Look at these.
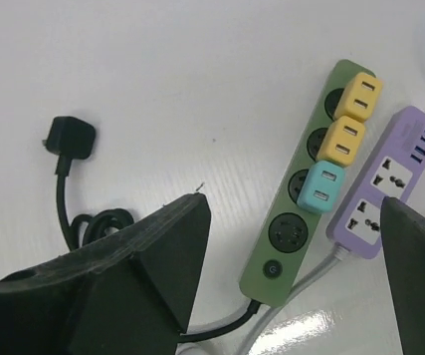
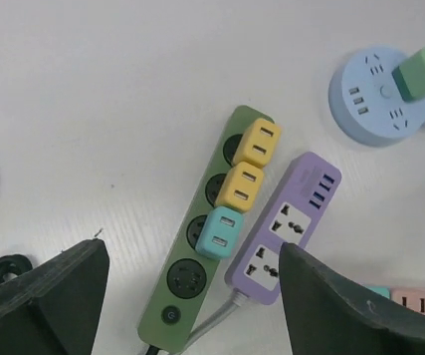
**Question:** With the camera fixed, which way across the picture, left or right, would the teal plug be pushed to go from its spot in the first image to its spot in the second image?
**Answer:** left

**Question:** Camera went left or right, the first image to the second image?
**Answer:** right

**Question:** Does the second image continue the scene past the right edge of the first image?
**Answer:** yes

